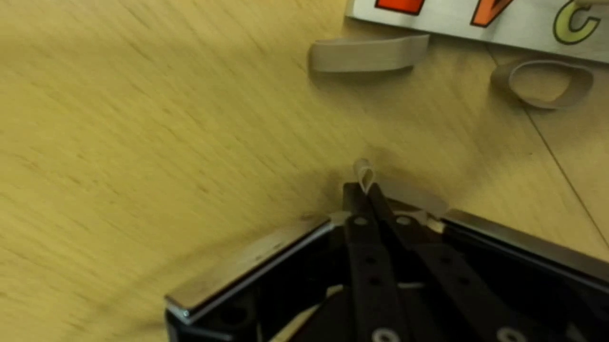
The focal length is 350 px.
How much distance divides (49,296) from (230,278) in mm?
176

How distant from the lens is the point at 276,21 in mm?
157

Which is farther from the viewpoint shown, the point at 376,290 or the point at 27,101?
the point at 27,101

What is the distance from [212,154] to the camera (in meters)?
0.182

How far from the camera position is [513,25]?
165mm

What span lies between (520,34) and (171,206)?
0.648 feet

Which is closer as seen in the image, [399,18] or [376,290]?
[376,290]

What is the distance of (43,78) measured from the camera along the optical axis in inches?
6.04

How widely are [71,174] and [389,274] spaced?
0.164 meters

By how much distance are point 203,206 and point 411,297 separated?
134 millimetres

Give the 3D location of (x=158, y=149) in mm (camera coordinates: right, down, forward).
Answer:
(-73, -11, 176)

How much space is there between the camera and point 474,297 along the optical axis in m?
0.085

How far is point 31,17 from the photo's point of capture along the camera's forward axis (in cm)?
14.3

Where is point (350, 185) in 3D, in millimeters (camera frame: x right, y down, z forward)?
(22, 7, 165)

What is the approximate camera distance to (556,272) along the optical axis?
0.334ft

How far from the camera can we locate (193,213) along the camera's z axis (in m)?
0.196

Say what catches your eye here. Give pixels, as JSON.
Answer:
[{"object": "tan band", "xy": [361, 166]}]

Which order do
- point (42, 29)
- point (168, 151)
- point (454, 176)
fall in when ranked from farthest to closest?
point (454, 176) > point (168, 151) > point (42, 29)
